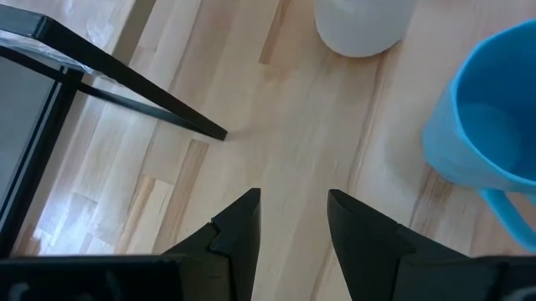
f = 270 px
left or right to line up w/ the light blue mug at (494, 125)?

Right.

what's the forward distance to the light blue mug at (494, 125) from the fingertips along the gripper's pointing direction
A rough figure will do.

About 12 cm.

What's the remaining forward stroke to the white mug at (364, 26)? A rough figure will do.

About 14 cm.

Is the white mug at (364, 26) left or right of the gripper, and by how much? A rough figure will do.

6 cm right.

